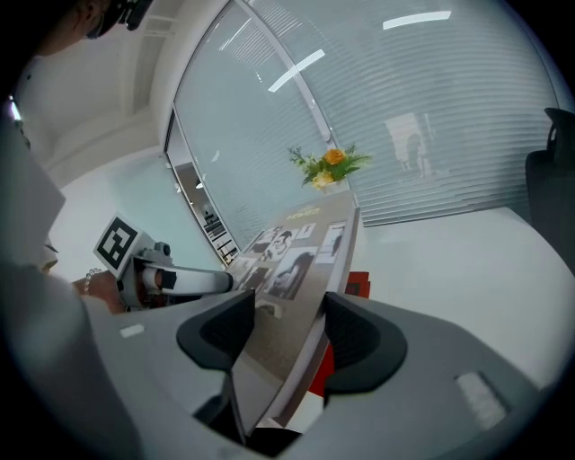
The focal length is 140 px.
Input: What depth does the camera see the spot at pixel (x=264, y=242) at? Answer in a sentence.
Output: From the lens, the spot at pixel (x=264, y=242) is about 6.0in away.
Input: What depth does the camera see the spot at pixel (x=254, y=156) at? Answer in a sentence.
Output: From the lens, the spot at pixel (x=254, y=156) is about 25.5in away.
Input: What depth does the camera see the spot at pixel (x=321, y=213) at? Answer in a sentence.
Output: From the lens, the spot at pixel (x=321, y=213) is about 5.6in away.
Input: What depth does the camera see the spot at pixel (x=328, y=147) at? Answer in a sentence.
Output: From the lens, the spot at pixel (x=328, y=147) is about 17.4in away.
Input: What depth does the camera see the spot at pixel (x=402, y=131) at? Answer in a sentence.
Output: From the lens, the spot at pixel (x=402, y=131) is about 11.9in away.
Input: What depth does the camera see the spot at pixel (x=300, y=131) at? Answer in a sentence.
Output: From the lens, the spot at pixel (x=300, y=131) is about 18.6in away.
